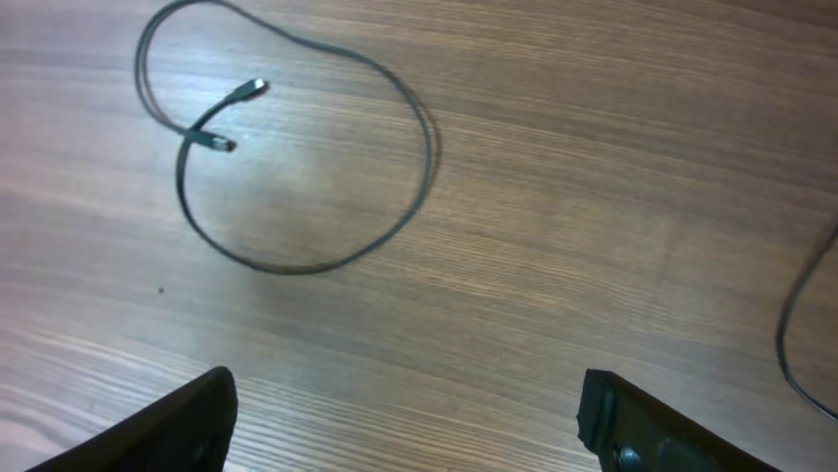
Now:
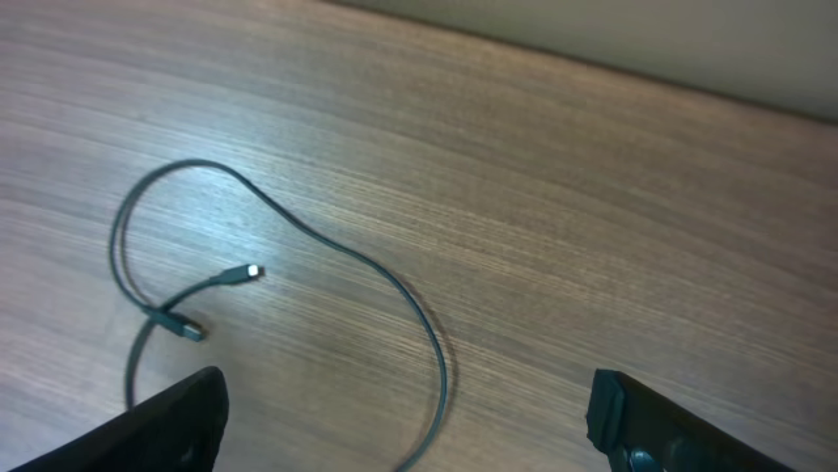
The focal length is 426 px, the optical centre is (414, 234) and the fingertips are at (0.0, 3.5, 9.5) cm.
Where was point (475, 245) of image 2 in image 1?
[441, 28]
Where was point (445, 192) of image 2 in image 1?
out of view
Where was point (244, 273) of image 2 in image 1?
[251, 87]
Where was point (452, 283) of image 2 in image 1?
[425, 64]
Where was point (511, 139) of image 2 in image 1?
out of view
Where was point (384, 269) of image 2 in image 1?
[367, 62]
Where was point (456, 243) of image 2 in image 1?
[424, 28]
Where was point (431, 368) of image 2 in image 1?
[417, 137]
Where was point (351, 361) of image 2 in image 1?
[353, 143]
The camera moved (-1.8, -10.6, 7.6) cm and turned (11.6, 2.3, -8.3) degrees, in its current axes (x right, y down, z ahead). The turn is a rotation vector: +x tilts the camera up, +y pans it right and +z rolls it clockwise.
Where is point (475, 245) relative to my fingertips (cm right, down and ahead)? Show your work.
Same point in image 1: (441, 28)
Lens distortion: small
Corrected for the turn = (441, 28) rotated by (-11.6, -2.3, 8.3) degrees = (444, 131)
Shift in y = 131 − 245 = -114 px
Pixels from centre = 131 − 234 = -103 px
Depth = (focal length × move down − pixels from centre × move ahead) ÷ shift = (426 × (-10.6) − (-103) × 7.6) ÷ (-114) = (-4515.6 − (-782.8)) ÷ (-114) = -3732.8 ÷ (-114) = 32.7 cm
Right of the camera = (x − centre x) × depth ÷ focal length = (475 − 414) × 32.7 ÷ 426 = 4.7 cm
Down from the camera = (y − centre y) × depth ÷ focal length = (245 − 234) × 32.7 ÷ 426 = 0.8 cm
Offset = (right, down, depth) − fingertips = (4.7, 0.8, 32.7) − (0.0, 3.5, 9.5) = (4.7, -2.7, 23.2) cm
Between the fingers? no
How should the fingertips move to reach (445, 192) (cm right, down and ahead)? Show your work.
Same point in image 1: out of view, so can't triangulate
Depth by eye ≈ 32.8 cm
Right of the camera = (x − centre x) × depth ÷ focal length = (445 − 414) × 32.8 ÷ 426 = 2.4 cm
Down from the camera = (y − centre y) × depth ÷ focal length = (192 − 234) × 32.8 ÷ 426 = -3.2 cm
Offset = (right, down, depth) − fingertips = (2.4, -3.2, 32.8) − (0.0, 3.5, 9.5) = (2.4, -6.7, 23.3) cm
Between the fingers? no
